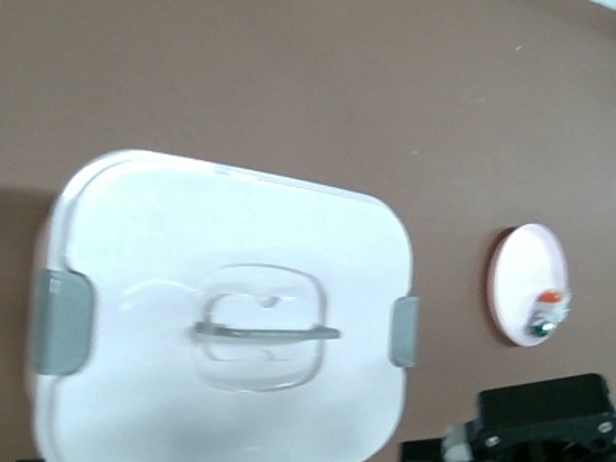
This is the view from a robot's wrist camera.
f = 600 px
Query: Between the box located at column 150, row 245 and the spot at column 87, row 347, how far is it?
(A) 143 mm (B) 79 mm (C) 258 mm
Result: (B)
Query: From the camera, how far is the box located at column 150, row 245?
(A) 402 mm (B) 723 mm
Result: (A)
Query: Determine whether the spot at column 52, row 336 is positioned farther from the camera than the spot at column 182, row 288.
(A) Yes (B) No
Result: (B)
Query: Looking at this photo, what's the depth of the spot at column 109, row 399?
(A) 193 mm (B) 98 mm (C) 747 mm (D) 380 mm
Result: (D)
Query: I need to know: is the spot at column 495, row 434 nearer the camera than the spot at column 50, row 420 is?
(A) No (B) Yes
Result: (B)
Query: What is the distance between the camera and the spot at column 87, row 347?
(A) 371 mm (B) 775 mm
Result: (A)
